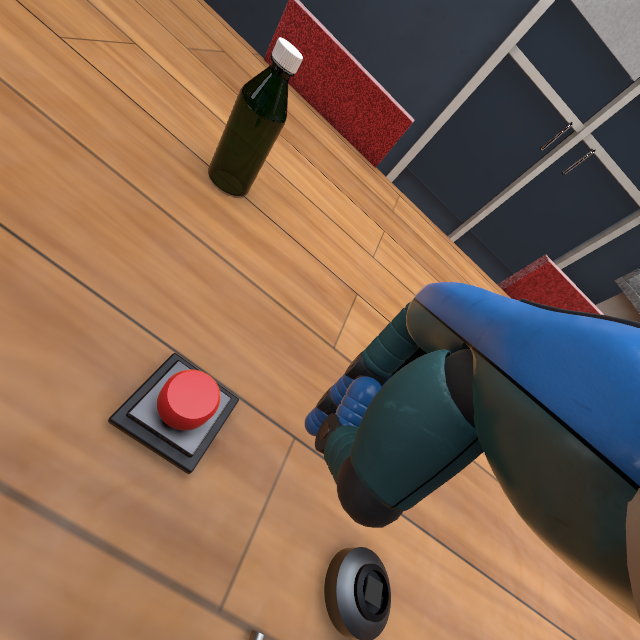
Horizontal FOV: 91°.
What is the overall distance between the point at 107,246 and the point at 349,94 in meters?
0.770

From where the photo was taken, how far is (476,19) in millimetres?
2171

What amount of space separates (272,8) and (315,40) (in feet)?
8.280

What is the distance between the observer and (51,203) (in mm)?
281

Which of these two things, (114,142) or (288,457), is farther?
(114,142)

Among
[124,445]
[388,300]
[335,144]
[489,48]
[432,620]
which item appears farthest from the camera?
[489,48]

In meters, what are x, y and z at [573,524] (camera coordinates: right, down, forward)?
(0.040, 0.033, 0.050)

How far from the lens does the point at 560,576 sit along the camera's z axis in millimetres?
419

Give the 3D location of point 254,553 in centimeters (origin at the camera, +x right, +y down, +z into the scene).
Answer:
(-4.8, 17.2, 23.1)

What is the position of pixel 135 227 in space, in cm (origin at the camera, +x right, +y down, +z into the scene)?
(-18.8, -9.4, 31.9)

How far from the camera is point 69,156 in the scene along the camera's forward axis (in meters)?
0.318

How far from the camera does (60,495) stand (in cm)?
18.9

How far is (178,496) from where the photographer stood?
0.730 ft

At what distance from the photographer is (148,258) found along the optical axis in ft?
1.014

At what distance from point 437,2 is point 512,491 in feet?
10.462

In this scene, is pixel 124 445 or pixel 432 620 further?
pixel 432 620

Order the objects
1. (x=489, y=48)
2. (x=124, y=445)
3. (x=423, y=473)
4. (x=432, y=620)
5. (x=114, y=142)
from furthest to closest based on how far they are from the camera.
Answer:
(x=489, y=48) > (x=114, y=142) > (x=432, y=620) > (x=124, y=445) > (x=423, y=473)

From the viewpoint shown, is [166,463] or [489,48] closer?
[166,463]

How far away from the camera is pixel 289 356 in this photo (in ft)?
1.140

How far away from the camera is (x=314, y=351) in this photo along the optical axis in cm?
37.4

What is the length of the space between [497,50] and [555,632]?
2.971 m

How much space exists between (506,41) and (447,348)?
2993 millimetres

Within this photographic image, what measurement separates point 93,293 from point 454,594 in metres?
0.440
